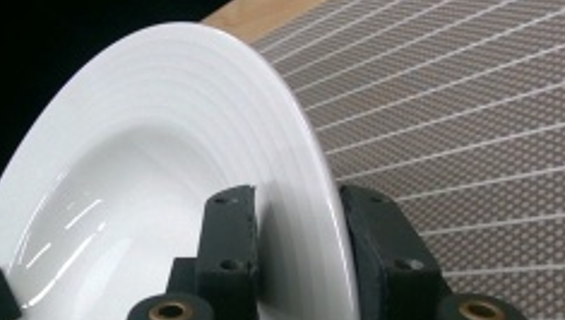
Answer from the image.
Farther one, the spot at pixel column 284, row 27 or the plate near column 143, row 164? That's the spot at pixel column 284, row 27.
How far is the spot at pixel column 121, row 234 located from the plate near column 143, row 164 (millimetres)? 30mm
how far away is the spot at pixel column 332, row 18 from the camera in this shot
Use millimetres. It's about 242mm away.
Find the depth of the spot at pixel column 13, row 51. Use millimetres. About 1082mm.
How far back from the lens is the spot at pixel column 121, row 234 (millimetres)? Close to 191mm.
Between the spot at pixel column 292, row 133 and the spot at pixel column 251, row 277, which is at greater depth? I'd go with the spot at pixel column 292, row 133.
Say the depth of the spot at pixel column 210, row 270. Use millimetres. Somewhere near 74mm.
How far is the spot at pixel column 251, row 277 to the spot at pixel column 332, row 18 (millimetres)? Around 188mm.
